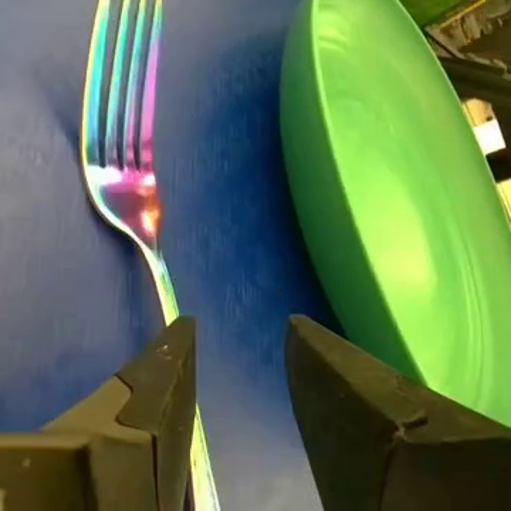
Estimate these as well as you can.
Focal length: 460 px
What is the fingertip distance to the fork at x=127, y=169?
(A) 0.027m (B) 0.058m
(B) 0.058m
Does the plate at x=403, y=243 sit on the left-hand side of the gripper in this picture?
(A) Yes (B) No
(B) No
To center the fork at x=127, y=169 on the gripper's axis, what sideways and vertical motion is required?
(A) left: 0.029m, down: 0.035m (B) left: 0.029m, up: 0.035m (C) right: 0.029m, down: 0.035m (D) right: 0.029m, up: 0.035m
(B) left: 0.029m, up: 0.035m
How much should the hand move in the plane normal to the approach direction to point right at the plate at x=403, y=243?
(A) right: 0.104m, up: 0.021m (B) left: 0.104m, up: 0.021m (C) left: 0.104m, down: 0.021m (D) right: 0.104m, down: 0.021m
(D) right: 0.104m, down: 0.021m
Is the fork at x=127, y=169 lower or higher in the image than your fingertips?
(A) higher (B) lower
(A) higher
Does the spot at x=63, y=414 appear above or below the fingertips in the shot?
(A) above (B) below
(B) below
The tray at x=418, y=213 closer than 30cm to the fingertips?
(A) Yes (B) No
(A) Yes
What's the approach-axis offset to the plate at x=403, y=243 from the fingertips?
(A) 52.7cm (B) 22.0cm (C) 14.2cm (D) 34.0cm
(C) 14.2cm
